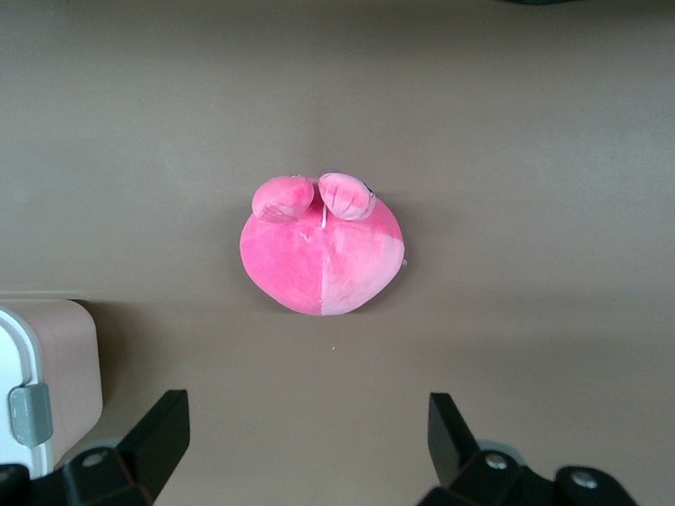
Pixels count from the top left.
Depth comparison between the spot at pixel column 309, row 286 and the spot at pixel column 222, row 72: which is farther? Reply in plain English.
The spot at pixel column 222, row 72 is the farther one.
how far away is the spot at pixel column 174, row 401 from the camera in this shot
(Unit: centimeters) Reply in plain English.
Estimated at 14.1 cm.
I'm wondering how far the spot at pixel column 222, row 72 is from the spot at pixel column 132, row 212. (Unit: centimeters) Reply in plain English.
About 22.3 cm.
depth of the spot at pixel column 132, row 212
(Unit: centimeters) Reply in plain English.
55.4 cm or so.
How far is the spot at pixel column 174, row 401 away from the spot at pixel column 44, row 58, in centimeters? Reply in plain English.
About 61.0 cm, straight-line.
